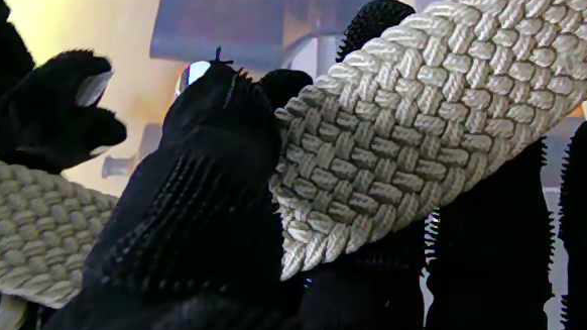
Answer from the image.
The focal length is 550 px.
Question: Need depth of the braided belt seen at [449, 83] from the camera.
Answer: About 100 millimeters.

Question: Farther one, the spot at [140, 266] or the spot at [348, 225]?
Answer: The spot at [348, 225] is more distant.

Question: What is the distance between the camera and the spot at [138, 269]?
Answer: About 63 millimeters from the camera.

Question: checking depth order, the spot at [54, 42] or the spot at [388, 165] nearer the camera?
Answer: The spot at [388, 165] is closer.

